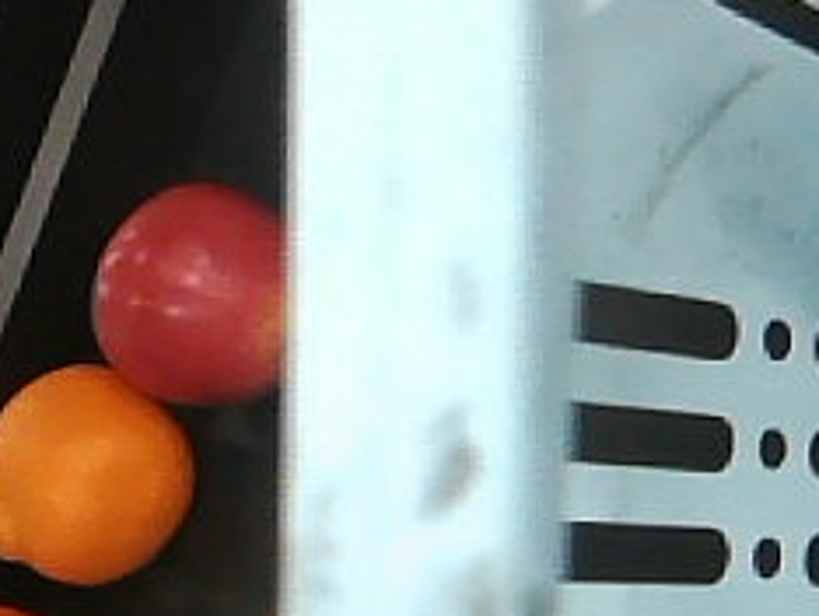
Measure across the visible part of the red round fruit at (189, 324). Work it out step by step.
Actual size ≈ 8.9 cm
Opposite edges: (189, 183), (189, 404)
Apparent size = 404 − 183 = 221 px
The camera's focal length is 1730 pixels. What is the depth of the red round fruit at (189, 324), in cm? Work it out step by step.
Distance = focal length × actual size / apparent size = 1730 × 8.9 / 221 = 69.7 cm
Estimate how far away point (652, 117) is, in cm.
25.7
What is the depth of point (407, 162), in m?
0.080
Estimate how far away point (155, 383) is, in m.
0.719
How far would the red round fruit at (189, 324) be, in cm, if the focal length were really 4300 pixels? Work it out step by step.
Distance = focal length × actual size / apparent size = 4300 × 8.9 / 221 = 173.2 cm
